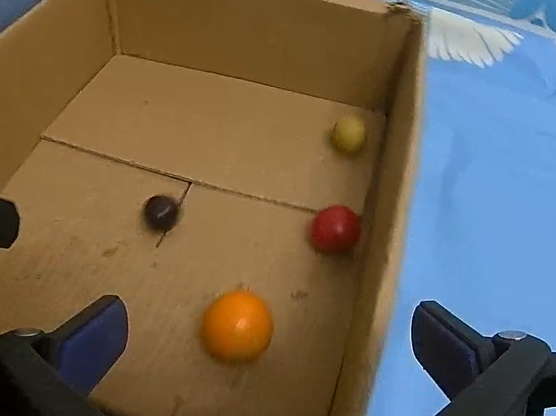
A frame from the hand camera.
the red fruit at pixel (335, 228) physical width - 0.032 m.
the orange fruit at pixel (239, 319) span across - 0.037 m.
straight-line distance the box at pixel (192, 84) to the orange fruit at pixel (239, 319) - 0.254 m.
